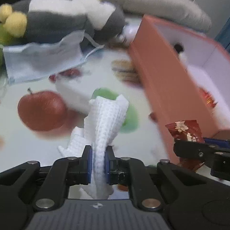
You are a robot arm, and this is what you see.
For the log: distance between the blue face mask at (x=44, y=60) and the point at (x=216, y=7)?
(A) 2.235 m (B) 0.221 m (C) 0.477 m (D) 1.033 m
(A) 2.235 m
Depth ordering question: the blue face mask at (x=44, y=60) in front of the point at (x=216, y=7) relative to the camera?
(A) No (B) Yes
(B) Yes
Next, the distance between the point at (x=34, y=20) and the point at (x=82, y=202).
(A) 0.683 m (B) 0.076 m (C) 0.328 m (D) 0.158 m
(C) 0.328 m
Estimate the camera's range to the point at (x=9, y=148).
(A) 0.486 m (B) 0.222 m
(B) 0.222 m
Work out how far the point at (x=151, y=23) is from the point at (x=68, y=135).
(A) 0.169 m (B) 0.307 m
(B) 0.307 m
